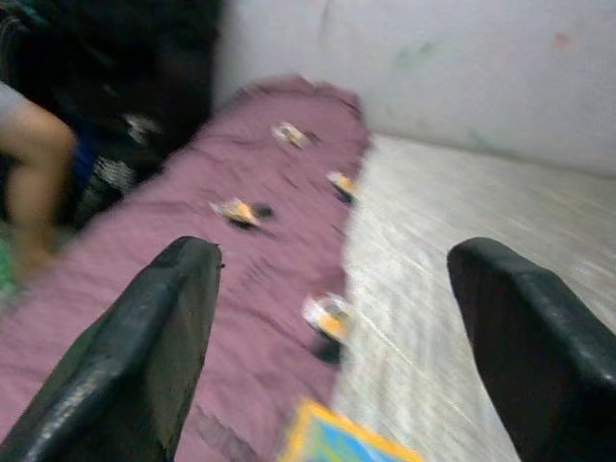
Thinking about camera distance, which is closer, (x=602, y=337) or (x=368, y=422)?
(x=602, y=337)

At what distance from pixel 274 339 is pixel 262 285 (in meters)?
0.114

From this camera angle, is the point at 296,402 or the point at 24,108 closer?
the point at 296,402

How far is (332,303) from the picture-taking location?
63.0cm

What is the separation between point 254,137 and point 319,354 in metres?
0.746

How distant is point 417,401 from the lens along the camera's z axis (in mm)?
519

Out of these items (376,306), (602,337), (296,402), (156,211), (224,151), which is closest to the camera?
(602,337)

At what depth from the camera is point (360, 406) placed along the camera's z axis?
0.505m

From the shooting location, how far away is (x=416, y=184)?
1092 mm

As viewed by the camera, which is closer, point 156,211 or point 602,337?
point 602,337

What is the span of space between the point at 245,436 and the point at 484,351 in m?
0.384

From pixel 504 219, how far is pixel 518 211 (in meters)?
0.083

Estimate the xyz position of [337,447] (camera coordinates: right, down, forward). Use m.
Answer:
(0.032, 0.246, 0.439)

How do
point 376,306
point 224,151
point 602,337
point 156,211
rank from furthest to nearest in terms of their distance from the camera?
point 224,151
point 156,211
point 376,306
point 602,337

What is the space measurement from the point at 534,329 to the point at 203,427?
1.338 ft

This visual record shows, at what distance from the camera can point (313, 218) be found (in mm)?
835

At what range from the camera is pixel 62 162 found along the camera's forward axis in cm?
98.6

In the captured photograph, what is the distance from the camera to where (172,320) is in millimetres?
67

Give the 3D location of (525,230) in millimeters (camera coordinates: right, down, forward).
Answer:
(519, 9, 944)

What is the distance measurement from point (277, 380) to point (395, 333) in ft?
0.711

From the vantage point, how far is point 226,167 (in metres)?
0.976

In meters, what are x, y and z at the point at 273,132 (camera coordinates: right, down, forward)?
(-0.103, -0.279, 1.164)

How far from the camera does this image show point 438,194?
1.050m
